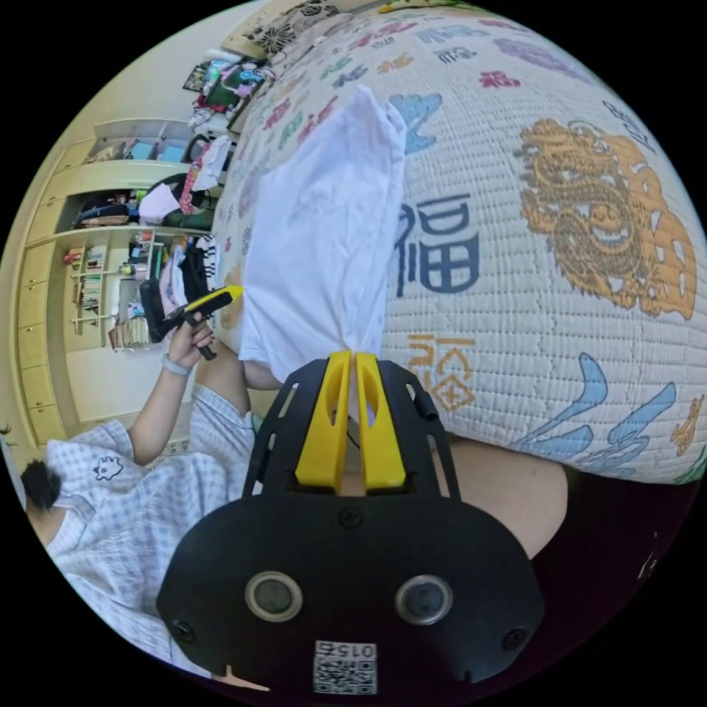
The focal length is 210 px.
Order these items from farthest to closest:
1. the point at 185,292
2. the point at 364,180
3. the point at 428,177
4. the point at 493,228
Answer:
the point at 185,292 > the point at 364,180 > the point at 428,177 > the point at 493,228

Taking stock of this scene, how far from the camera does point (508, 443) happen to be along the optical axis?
13.0 centimetres

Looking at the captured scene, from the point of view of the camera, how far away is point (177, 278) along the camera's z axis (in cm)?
54.9

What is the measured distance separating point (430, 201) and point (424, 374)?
15.4 cm

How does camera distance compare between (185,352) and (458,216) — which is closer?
(458,216)

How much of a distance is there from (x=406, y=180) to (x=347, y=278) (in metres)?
0.118

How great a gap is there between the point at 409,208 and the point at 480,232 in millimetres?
72

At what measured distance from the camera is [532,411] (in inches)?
4.36

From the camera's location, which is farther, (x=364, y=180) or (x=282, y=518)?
(x=364, y=180)

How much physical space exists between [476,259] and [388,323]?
9.3 centimetres

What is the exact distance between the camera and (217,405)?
0.477 m

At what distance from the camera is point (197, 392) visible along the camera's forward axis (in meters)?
0.500

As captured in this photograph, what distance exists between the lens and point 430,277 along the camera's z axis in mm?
158

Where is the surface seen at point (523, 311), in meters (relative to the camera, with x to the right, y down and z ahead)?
(0.119, -0.032, 0.112)

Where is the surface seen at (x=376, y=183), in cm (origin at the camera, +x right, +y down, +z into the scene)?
(2.7, -18.0, 16.9)

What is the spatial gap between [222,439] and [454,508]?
52.1 centimetres

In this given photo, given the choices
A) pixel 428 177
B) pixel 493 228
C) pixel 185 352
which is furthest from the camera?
pixel 185 352

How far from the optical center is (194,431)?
0.433m

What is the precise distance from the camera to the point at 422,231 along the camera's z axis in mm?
156

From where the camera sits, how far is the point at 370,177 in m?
0.171

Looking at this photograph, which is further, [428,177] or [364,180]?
[364,180]

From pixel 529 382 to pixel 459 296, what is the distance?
8.2 centimetres

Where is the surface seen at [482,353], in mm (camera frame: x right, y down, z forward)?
(96, -2, 135)
